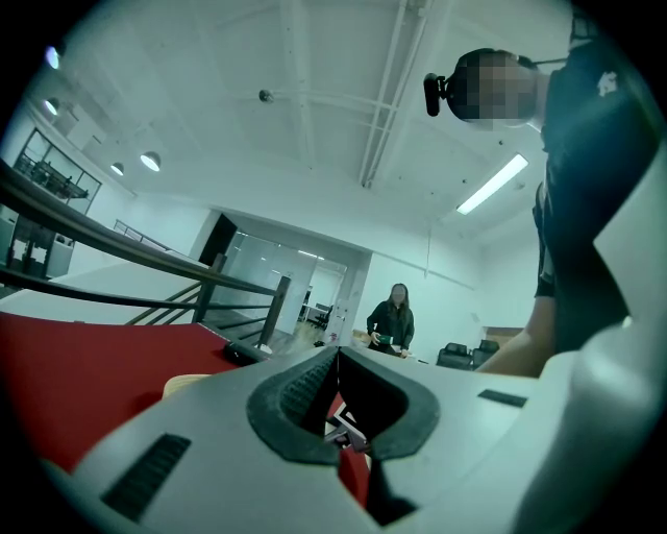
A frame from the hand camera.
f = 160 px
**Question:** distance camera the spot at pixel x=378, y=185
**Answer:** 2.773 meters

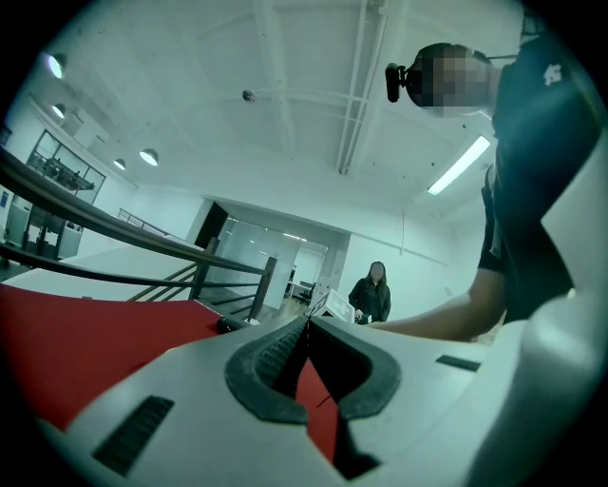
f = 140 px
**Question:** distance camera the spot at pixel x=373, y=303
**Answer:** 1.693 meters

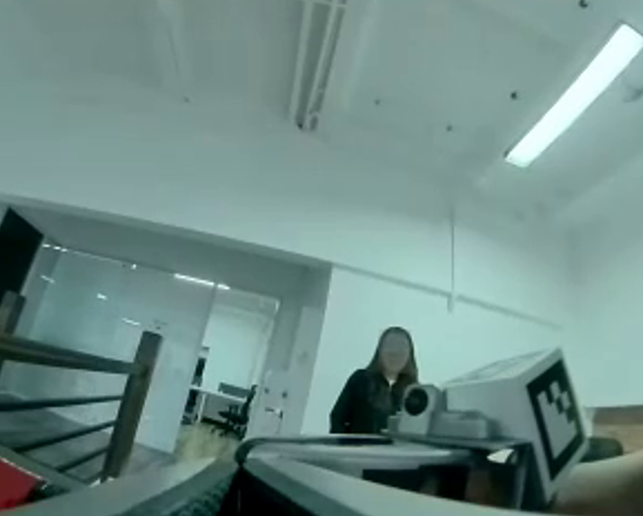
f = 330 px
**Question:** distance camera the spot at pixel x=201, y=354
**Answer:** 4.760 meters

